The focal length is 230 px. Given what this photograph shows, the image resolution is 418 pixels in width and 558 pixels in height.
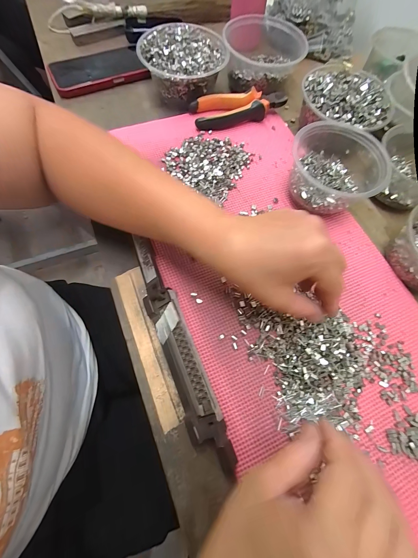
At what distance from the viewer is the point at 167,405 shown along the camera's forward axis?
232mm

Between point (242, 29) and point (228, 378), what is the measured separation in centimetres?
55.3

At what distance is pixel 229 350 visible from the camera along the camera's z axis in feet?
0.794

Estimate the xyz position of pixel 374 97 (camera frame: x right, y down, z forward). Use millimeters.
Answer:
(248, -273, 342)

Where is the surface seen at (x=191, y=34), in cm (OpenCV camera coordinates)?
(-2.7, -37.1, 34.5)

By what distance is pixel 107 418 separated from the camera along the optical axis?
0.375 m

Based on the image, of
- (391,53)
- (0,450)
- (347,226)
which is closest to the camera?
(0,450)

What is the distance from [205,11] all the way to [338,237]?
21.86 inches

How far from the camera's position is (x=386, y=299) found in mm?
274

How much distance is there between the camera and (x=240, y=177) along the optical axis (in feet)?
1.060

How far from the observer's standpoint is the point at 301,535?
11.4cm

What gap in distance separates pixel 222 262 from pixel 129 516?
0.360 metres

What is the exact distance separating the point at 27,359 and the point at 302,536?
0.230m

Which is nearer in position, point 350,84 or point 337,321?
point 337,321

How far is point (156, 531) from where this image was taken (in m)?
0.281

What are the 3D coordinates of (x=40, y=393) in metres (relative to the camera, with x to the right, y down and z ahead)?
(-0.158, 0.107, 0.212)

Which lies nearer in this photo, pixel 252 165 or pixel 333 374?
pixel 333 374

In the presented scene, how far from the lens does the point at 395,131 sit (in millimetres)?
307

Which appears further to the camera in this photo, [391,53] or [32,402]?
[391,53]

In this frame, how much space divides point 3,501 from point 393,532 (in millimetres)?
252

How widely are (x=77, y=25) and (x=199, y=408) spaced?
2.234ft

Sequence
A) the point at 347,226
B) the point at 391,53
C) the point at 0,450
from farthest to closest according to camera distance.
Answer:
1. the point at 391,53
2. the point at 347,226
3. the point at 0,450

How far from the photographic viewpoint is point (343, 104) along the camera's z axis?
1.048 ft
